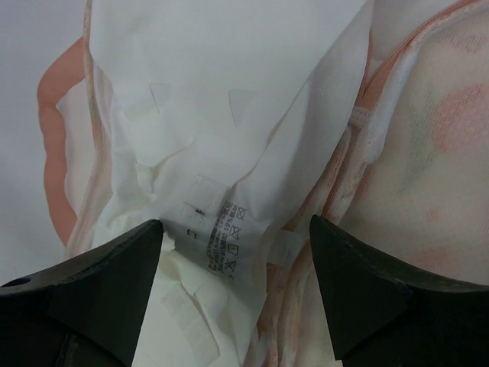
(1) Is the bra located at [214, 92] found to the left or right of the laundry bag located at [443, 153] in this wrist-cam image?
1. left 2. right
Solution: 1
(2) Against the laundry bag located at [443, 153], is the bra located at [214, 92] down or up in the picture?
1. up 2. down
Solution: 1
